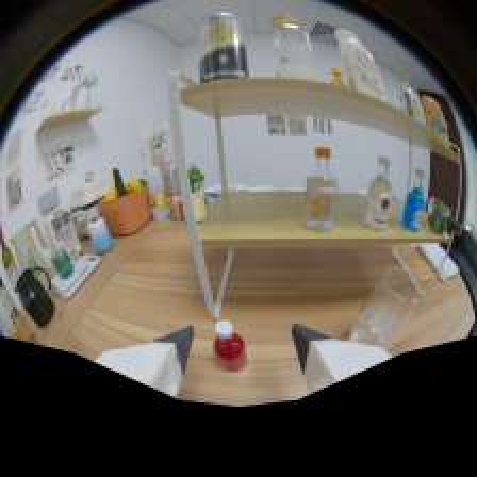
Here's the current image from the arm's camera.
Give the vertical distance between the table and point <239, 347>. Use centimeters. Approximately 6.3cm.
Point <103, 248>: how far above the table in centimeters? Approximately 1.8cm.
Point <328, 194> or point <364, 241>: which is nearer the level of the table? Point <364, 241>.
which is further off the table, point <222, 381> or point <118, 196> Point <118, 196>.
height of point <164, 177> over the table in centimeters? Approximately 17.0cm.
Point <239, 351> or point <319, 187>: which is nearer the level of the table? Point <239, 351>.
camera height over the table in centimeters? Approximately 25.9cm.
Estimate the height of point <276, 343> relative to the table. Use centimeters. Approximately 0.0cm.
